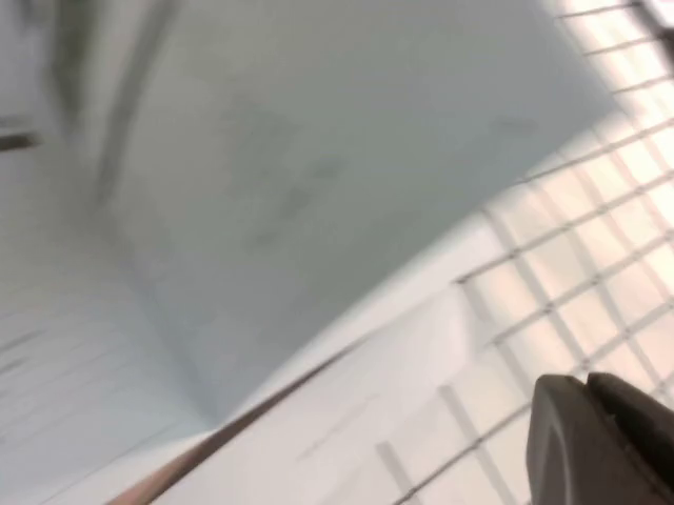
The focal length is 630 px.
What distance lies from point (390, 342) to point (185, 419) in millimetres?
122

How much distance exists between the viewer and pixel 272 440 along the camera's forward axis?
30.5 centimetres

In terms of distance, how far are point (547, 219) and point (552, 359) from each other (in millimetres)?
106

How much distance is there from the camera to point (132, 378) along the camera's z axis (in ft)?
0.937

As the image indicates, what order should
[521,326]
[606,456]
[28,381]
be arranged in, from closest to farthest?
[606,456], [28,381], [521,326]

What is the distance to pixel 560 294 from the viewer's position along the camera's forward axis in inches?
16.69

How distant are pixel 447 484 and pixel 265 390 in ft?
0.360

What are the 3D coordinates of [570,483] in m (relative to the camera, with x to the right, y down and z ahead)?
(0.029, 0.027, 0.079)

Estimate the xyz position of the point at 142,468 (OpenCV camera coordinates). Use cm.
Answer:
(-8.2, 8.9, 27.5)

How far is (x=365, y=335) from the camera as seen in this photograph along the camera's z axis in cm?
35.2

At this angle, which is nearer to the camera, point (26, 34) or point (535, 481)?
point (535, 481)

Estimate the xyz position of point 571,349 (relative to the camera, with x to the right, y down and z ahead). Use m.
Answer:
(0.151, 0.056, 0.407)

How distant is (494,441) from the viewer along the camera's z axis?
36.0 cm

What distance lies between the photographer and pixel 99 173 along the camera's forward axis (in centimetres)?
31.9

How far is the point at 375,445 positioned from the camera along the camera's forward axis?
0.327 meters

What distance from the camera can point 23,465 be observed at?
25.9 centimetres

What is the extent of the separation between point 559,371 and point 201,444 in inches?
8.92

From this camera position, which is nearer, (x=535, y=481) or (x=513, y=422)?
(x=535, y=481)

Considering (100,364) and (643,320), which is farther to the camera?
(643,320)

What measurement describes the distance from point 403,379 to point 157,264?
0.479 feet

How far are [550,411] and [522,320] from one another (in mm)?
313

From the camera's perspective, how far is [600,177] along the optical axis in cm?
49.3

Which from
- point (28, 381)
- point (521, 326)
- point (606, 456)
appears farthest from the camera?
point (521, 326)
